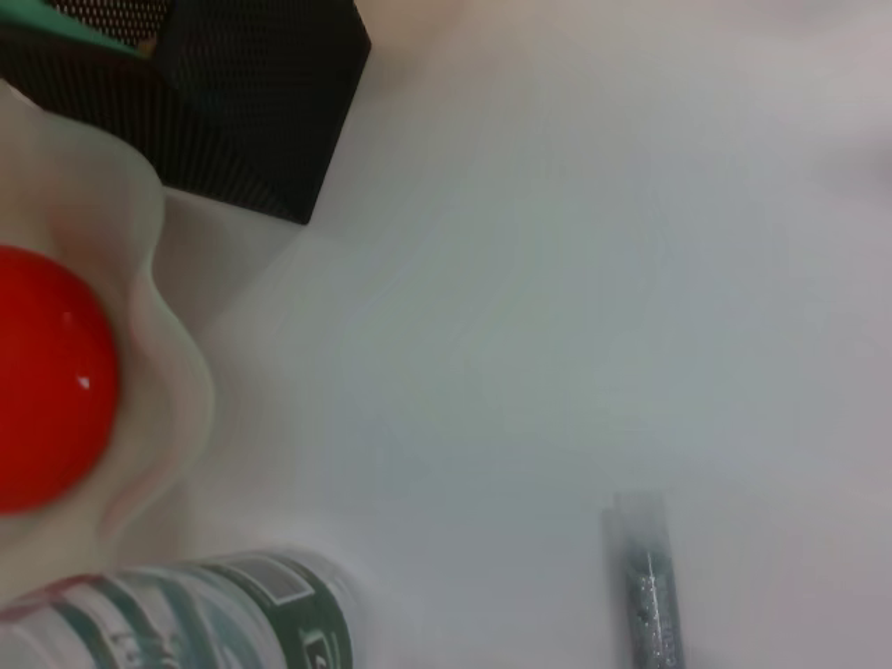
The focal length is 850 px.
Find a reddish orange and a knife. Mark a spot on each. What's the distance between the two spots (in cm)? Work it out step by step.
Reddish orange: pixel (42, 378), depth ≈ 25.1 cm
Knife: pixel (644, 597), depth ≈ 25.2 cm
Gap across the image ≈ 18.8 cm
Depth gap = 25.2 - 25.1 = 0.1 cm
Straight-line distance = sqrt(gap across the image^2 + depth gap^2) = sqrt(18.8^2 + 0.1^2) = 18.8 cm
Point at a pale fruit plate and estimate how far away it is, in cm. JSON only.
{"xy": [170, 383], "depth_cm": 25.1}
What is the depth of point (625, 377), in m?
0.269
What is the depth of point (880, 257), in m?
0.266
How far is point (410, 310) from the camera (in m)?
0.286
